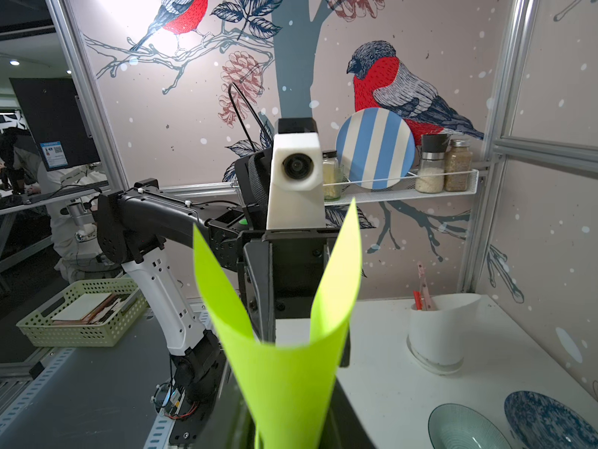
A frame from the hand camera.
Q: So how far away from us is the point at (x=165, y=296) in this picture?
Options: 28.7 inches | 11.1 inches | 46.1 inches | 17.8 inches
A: 17.8 inches
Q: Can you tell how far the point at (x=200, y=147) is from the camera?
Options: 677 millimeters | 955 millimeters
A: 677 millimeters
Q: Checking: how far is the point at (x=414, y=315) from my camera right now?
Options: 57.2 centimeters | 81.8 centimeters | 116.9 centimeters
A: 57.2 centimeters
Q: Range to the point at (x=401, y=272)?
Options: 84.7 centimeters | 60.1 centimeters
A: 84.7 centimeters
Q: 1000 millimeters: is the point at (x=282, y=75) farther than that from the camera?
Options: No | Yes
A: No
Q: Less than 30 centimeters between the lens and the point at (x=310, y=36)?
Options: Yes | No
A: No
